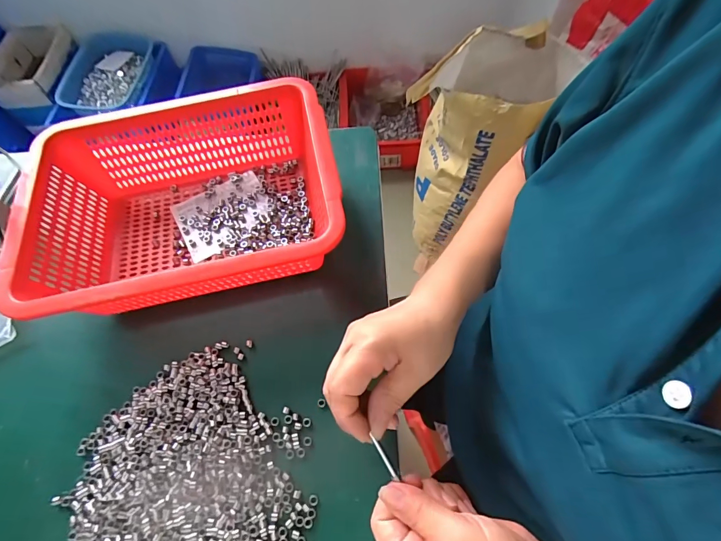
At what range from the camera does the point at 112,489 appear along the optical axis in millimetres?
340

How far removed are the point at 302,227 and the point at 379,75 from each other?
1404 millimetres

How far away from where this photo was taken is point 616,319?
18.8cm

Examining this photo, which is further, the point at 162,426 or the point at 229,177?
the point at 229,177

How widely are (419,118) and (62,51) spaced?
4.653 ft

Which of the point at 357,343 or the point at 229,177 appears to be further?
the point at 229,177

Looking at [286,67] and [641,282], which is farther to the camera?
[286,67]

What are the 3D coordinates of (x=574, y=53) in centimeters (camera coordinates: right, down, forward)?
(50.3, -51.0, 90.3)

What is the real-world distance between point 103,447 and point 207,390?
10.2 cm

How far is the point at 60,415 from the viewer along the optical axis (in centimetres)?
37.4

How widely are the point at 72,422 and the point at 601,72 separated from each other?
20.31 inches

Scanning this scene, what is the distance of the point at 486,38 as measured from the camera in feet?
2.812

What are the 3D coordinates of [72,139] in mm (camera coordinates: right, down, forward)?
(-320, -145, 431)

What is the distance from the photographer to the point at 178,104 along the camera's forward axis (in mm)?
424

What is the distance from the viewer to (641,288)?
0.582 ft

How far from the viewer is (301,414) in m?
0.359

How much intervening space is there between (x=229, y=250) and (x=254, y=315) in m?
0.089

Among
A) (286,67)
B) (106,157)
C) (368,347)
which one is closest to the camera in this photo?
(368,347)

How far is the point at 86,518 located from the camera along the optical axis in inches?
13.07

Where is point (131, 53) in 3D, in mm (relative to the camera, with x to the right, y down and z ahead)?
(-892, -845, 1512)

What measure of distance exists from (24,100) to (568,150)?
179.0cm

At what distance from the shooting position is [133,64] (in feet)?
4.858

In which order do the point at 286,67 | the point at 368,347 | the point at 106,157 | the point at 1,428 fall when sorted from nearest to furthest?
the point at 368,347
the point at 1,428
the point at 106,157
the point at 286,67
